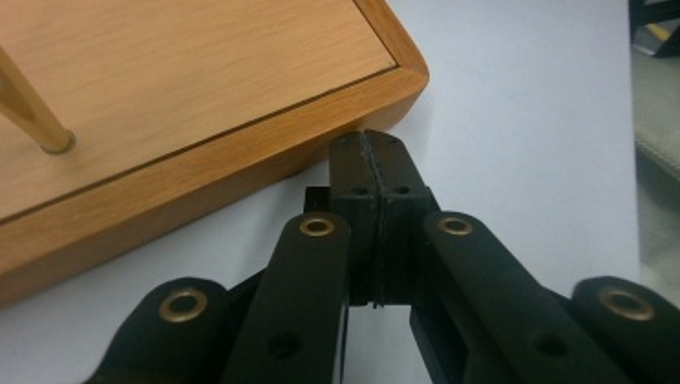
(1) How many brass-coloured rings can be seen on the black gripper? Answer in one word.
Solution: Four
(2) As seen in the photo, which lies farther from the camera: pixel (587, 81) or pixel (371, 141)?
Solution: pixel (587, 81)
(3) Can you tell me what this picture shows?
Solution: A black robot gripper is beside the edge of a wooden box or board on a white surface, with a thin rod standing on the wood at the left.
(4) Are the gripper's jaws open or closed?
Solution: Closed, or very nearly so
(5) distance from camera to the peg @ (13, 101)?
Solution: roughly 0.068 m
